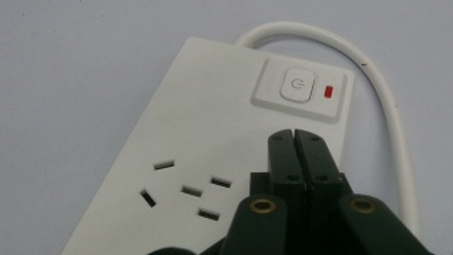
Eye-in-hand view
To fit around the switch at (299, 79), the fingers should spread 1.3 cm.
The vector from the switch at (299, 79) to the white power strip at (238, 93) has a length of 2.8 cm.
